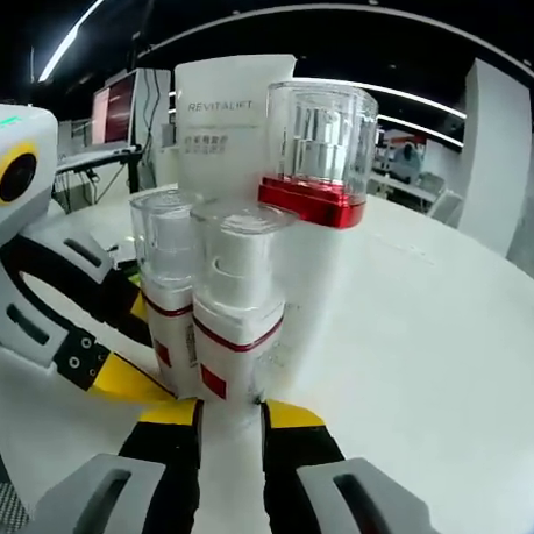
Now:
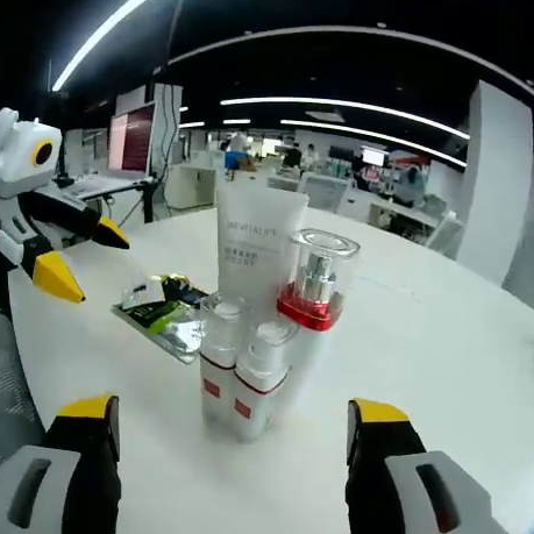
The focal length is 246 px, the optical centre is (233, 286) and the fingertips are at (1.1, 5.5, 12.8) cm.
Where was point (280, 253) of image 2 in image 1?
[260, 127]
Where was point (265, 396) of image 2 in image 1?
[248, 354]
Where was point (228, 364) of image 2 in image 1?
[180, 304]
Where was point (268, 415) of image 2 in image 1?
[257, 391]
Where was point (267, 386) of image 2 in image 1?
[248, 336]
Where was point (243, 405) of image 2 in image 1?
[214, 376]
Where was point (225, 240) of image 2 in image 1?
[185, 129]
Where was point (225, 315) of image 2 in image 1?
[166, 213]
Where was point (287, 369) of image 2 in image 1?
[284, 304]
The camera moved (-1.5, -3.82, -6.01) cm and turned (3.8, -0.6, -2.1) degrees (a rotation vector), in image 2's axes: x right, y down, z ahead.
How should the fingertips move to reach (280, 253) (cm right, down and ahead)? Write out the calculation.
In image 1: (260, 127)
Lens distortion: too large to triangulate
Depth by eye ≈ 15.0 cm
Right of the camera = (x - centre x) · depth / focal length = (280 - 233) · 15.0 / 246 = 2.9 cm
Down from the camera = (y - centre y) · depth / focal length = (253 - 286) · 15.0 / 246 = -2.0 cm
Offset = (right, down, depth) - fingertips = (2.9, -2.0, 15.0) - (1.1, 5.5, 12.8) = (1.8, -7.5, 2.2) cm
Between the fingers? no
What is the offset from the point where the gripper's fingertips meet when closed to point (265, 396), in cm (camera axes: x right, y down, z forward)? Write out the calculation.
In image 1: (248, 354)
Lens distortion: too large to triangulate
Depth by eye ≈ 14.2 cm
Right of the camera ≈ 2.0 cm
Down from the camera ≈ 6.8 cm
Offset = (right, down, depth) - fingertips = (2.0, 6.8, 14.2) - (1.1, 5.5, 12.8) = (0.9, 1.3, 1.4) cm
Between the fingers? maybe
